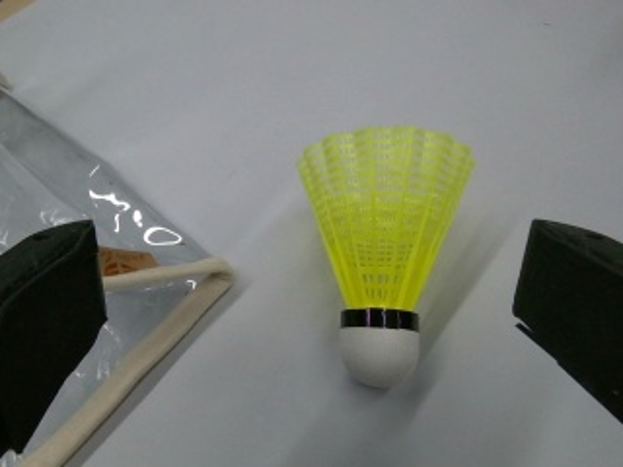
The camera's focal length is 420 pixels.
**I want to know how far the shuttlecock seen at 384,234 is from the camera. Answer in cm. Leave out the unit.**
14.1

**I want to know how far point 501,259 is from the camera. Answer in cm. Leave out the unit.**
17.5

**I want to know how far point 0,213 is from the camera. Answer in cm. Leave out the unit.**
21.3

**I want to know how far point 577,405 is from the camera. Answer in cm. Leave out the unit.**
14.4

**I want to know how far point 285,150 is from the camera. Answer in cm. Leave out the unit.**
22.0

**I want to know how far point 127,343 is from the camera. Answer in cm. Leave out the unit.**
16.6

